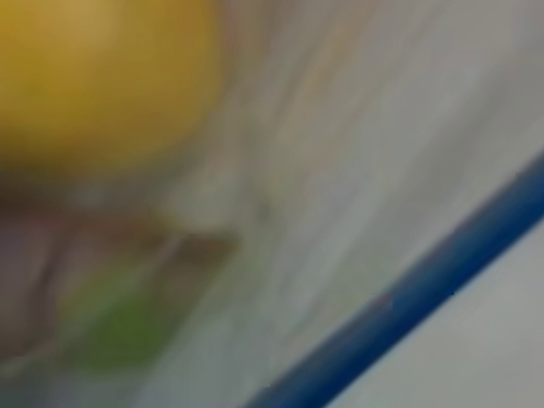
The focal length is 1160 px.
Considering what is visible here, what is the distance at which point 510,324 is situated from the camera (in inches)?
8.61

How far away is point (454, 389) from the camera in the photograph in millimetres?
218

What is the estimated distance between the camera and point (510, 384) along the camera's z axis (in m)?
0.212

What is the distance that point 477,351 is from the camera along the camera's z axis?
21.9cm

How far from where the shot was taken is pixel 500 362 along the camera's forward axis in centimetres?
21.5
